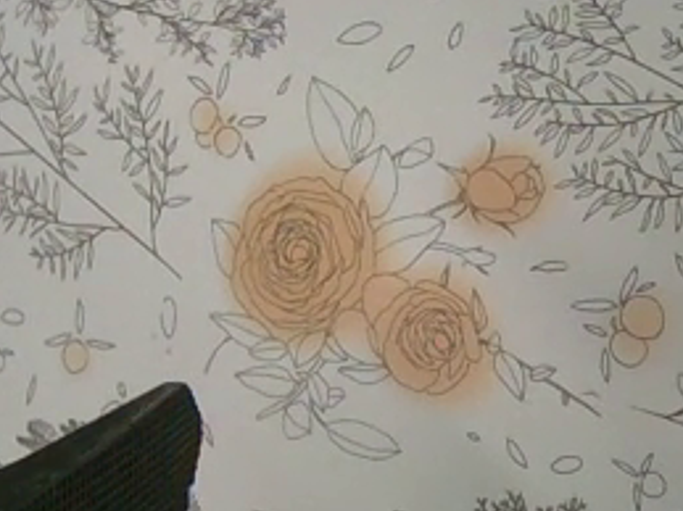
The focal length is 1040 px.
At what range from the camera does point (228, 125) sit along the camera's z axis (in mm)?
280

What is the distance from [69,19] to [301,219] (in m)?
0.098

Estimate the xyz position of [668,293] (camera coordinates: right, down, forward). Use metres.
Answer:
(0.071, 0.008, 0.219)

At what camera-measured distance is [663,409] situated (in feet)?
0.717

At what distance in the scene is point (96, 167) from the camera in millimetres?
301

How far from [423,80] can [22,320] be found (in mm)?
139

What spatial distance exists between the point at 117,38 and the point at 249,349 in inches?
3.79

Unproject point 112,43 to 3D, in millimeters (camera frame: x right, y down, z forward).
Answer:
(-62, -59, 301)

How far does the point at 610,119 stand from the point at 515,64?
2.7cm

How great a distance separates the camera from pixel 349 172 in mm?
261

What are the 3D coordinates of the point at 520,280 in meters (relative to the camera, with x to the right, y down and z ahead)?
(0.042, 0.006, 0.237)

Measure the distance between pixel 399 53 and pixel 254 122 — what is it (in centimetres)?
4.4

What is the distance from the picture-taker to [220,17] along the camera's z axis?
0.929 ft

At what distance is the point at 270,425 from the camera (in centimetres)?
26.8

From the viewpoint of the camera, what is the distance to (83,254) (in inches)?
11.86

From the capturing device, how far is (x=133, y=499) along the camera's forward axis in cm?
12.7

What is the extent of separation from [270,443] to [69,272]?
3.15 inches

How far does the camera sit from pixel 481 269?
0.242m
